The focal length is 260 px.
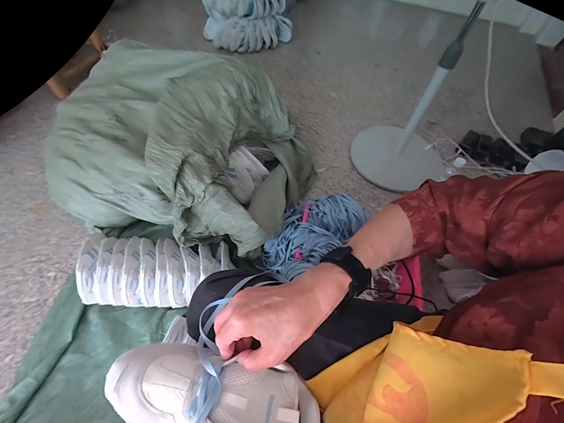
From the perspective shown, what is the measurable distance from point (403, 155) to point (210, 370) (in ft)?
4.276

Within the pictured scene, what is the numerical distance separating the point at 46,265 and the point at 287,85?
1358 millimetres

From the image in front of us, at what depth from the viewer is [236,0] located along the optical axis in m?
1.307

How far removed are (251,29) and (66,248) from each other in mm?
1382

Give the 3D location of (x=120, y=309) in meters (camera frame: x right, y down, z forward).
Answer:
(-0.473, 0.288, 0.762)

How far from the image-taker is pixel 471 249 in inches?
11.71

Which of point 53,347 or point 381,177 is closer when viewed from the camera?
point 53,347

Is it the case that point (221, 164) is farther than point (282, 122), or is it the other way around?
point (282, 122)

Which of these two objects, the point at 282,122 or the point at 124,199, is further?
the point at 282,122

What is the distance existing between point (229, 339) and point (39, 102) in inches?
62.99

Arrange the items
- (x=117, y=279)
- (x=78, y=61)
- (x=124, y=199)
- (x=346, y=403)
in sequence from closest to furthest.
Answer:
(x=346, y=403) → (x=117, y=279) → (x=124, y=199) → (x=78, y=61)

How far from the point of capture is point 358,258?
11.81 inches

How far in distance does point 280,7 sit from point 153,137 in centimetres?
121.3

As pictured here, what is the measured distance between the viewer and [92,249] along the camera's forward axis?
2.450 feet

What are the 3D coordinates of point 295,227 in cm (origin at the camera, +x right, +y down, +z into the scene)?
(4.2, 5.0, 81.6)

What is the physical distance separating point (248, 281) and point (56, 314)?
27.21 inches

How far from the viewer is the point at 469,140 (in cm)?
153.5

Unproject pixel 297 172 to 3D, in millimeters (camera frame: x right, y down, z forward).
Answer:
(61, -155, 1028)

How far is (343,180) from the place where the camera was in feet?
3.760

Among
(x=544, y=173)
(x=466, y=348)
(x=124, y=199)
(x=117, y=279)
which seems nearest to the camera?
(x=466, y=348)

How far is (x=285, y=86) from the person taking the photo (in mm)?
1479

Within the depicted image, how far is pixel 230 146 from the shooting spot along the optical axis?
31.51 inches

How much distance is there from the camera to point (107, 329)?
73.7 cm
